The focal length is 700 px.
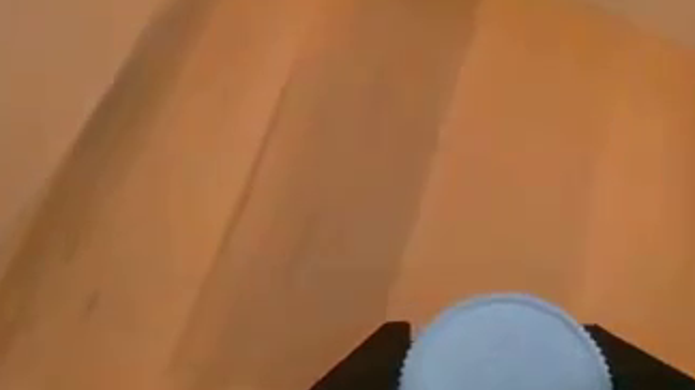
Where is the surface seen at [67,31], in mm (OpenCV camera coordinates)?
(-76, -45, 204)

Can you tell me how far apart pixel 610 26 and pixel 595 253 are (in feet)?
0.24

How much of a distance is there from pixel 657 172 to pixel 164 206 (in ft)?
0.43

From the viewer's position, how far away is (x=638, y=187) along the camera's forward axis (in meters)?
0.18

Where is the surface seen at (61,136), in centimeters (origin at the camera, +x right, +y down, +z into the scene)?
(-7.3, -1.5, 19.0)

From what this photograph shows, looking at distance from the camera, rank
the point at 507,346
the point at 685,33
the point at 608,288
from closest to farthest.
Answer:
the point at 507,346 < the point at 608,288 < the point at 685,33

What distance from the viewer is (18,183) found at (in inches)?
7.22

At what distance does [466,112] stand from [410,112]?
16 mm

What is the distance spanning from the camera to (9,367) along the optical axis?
0.16 metres

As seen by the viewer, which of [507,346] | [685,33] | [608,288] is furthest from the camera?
[685,33]

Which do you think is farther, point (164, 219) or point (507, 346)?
point (164, 219)

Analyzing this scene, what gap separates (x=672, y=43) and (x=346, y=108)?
98mm

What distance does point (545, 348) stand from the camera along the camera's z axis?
8.9 centimetres

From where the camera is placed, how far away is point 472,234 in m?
0.18

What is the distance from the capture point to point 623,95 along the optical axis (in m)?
0.20

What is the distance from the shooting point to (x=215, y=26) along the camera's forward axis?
0.672 ft

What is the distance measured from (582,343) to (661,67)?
0.461 feet

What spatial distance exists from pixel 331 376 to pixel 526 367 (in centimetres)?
2.5

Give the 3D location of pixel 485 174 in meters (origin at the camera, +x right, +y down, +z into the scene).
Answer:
(0.038, -0.005, 0.184)

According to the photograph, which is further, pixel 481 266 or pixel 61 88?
pixel 61 88

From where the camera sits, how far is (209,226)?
178mm

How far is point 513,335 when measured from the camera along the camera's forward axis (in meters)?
0.09

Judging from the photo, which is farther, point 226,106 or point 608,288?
point 226,106
